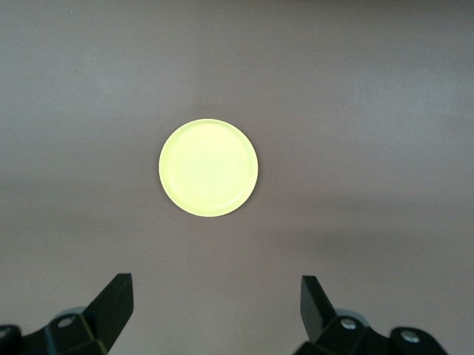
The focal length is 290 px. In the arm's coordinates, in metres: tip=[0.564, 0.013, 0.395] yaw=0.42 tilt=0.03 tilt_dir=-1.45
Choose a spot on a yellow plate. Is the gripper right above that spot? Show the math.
Yellow plate: pixel (208, 158)
Going straight down, the gripper lands at: (232, 181)
Offset right in the picture: about -0.045 m
Offset up in the picture: about 0.043 m
Picture right, in the arm's axes = (cos(yaw), sin(yaw)) = (cos(0.42), sin(0.42)) = (0.913, 0.408)
Picture up, in the arm's axes = (-sin(yaw), cos(yaw)) = (-0.408, 0.913)
Move = offset right * picture right + offset up * picture up = -0.045 * (0.913, 0.408) + 0.043 * (-0.408, 0.913) = (-0.059, 0.021) m
New position = tip + move = (0.564, 0.013) + (-0.059, 0.021) = (0.505, 0.034) m
Length of the move = sqrt((-0.059)^2 + 0.021^2) = 0.063 m
Lined up (within 0.02 m)? 0.063 >= 0.02, so no
